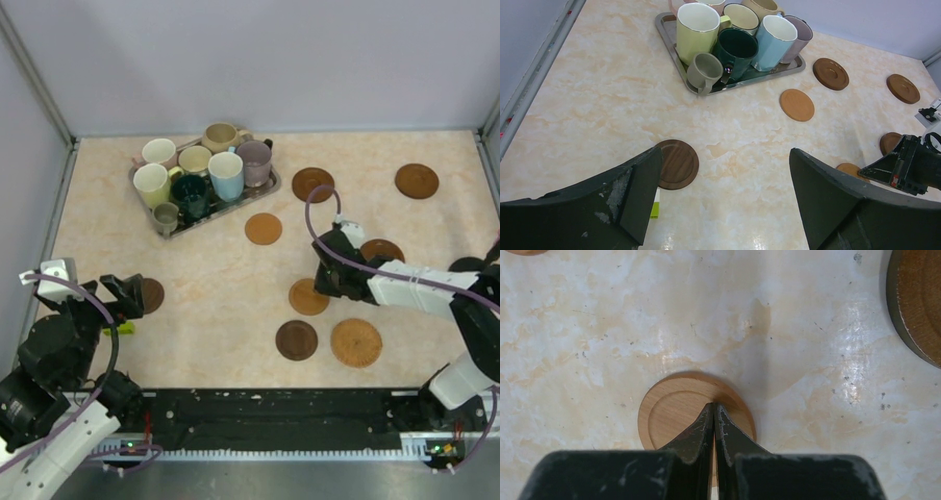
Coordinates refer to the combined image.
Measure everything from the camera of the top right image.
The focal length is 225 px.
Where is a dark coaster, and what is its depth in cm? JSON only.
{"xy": [678, 163], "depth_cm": 39.0}
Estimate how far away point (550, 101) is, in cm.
38.6
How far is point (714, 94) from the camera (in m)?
0.490
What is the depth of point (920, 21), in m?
0.709
